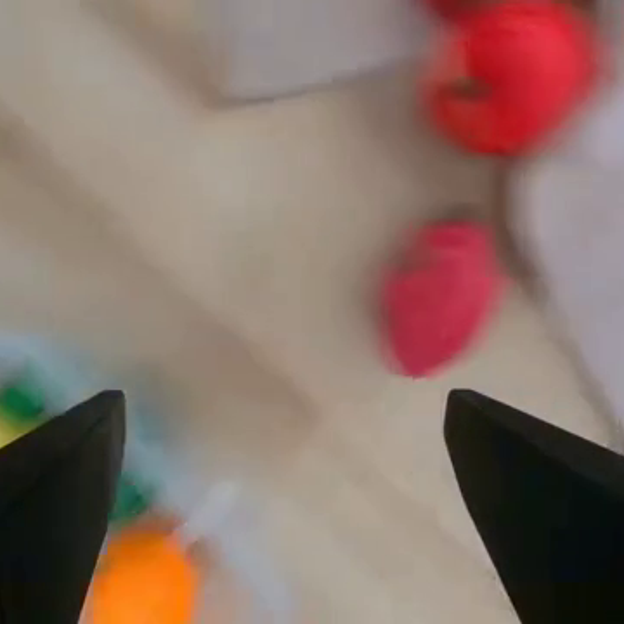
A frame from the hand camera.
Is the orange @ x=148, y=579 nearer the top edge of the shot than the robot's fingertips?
No.
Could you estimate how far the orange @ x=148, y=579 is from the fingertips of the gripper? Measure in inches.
7.5 inches.
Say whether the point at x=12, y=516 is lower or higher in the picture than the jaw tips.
Lower.
